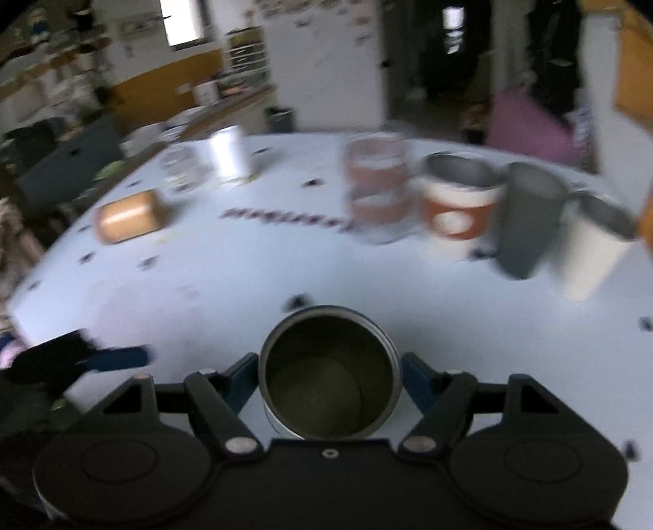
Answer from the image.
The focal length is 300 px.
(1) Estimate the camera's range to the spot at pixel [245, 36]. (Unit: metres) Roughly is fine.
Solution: 2.04 metres
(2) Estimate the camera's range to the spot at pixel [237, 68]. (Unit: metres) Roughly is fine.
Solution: 2.27 metres
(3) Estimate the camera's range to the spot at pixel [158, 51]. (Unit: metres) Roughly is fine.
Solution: 1.64 metres
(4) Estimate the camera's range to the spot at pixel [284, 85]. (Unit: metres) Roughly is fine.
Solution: 2.45 metres
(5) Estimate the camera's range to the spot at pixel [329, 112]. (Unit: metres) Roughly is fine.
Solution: 2.55 metres
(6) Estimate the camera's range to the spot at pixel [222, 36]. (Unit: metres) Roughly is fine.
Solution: 2.12 metres
